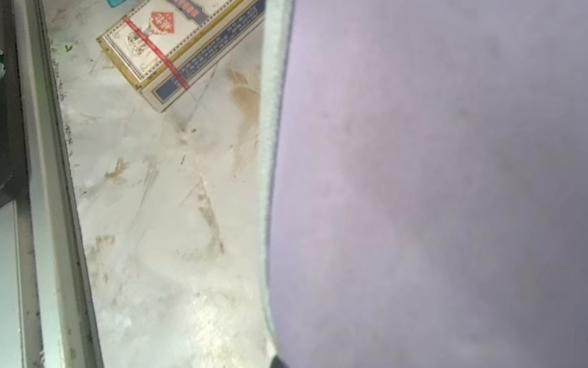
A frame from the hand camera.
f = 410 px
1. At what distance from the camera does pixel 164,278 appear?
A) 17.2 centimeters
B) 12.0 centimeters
A
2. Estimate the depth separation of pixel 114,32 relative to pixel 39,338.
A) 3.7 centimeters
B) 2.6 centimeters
A
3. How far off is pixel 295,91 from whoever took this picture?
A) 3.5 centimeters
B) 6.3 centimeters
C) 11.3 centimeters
B
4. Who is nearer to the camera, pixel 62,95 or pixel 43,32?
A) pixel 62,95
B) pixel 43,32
A
